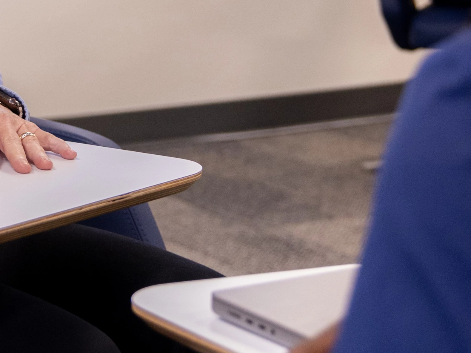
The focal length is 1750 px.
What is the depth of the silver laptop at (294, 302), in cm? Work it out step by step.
Endpoints: (212, 308), (354, 281)
Real size ≈ 10.6 cm
Size in pixels = sqrt((354 - 212)^2 + (308 - 281)^2) = 145 px
Depth = focal length * real size / size in pixels = 1750 * 10.6 / 145 = 127.9 cm
